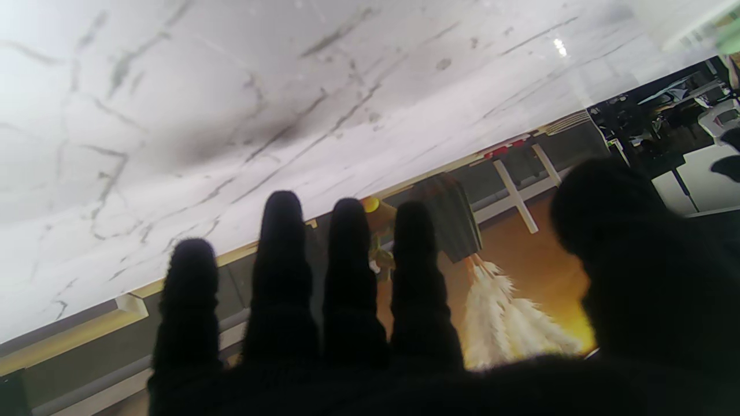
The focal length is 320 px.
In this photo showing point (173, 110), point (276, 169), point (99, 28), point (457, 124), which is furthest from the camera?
point (457, 124)

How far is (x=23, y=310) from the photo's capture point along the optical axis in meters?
0.219

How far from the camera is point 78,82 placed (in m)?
0.072

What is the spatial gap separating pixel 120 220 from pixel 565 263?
0.819 metres

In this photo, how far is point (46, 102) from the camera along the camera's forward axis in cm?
7.4

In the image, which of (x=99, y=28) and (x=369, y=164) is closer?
(x=99, y=28)

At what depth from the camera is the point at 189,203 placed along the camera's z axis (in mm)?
168

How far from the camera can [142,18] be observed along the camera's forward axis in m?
0.065

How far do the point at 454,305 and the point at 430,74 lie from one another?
0.601 m

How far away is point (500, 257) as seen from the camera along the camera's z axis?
2.282 feet

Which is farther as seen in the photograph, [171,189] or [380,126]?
[380,126]

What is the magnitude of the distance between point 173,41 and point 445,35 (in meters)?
0.093

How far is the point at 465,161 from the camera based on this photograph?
2.269ft

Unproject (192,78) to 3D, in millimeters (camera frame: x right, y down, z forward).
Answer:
(-45, -36, 86)

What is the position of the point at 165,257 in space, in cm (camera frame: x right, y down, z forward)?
(-15.2, 3.8, 24.7)

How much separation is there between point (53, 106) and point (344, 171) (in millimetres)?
170

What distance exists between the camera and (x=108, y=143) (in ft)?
0.315

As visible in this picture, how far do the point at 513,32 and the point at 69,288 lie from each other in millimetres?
313

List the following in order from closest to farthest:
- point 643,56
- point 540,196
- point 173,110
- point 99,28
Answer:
1. point 99,28
2. point 173,110
3. point 643,56
4. point 540,196

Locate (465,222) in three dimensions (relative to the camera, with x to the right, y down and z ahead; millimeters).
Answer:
(230, 30, 680)

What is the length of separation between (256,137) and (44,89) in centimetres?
6.8

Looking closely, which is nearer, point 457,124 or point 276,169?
point 276,169

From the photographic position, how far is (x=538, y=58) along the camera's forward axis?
0.181 m
